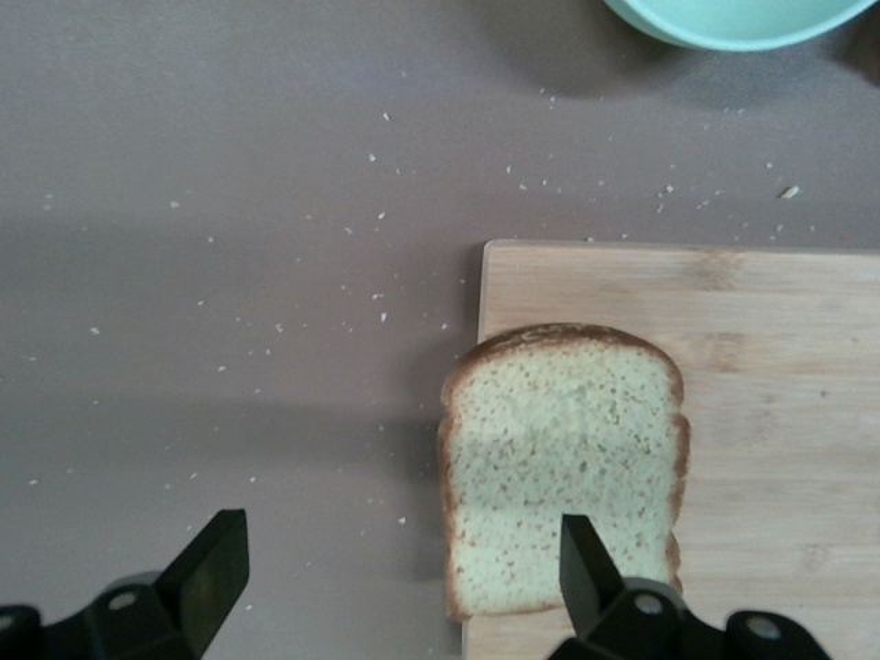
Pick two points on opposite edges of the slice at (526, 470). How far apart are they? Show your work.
Actual size ≈ 10.8 cm
Edge pixels: (440, 475), (687, 462)
Apparent size = sqrt((687 - 440)^2 + (475 - 462)^2) = 247 px
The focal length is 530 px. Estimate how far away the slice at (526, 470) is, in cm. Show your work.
Distance from the camera = focal length * actual size / apparent size = 530 * 10.8 / 247 = 23.2 cm
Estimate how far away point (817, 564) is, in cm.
27.2
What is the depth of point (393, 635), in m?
0.301
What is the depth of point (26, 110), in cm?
21.1
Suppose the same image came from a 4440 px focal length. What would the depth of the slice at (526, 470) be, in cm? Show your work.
Distance from the camera = focal length * actual size / apparent size = 4440 * 10.8 / 247 = 194.1 cm
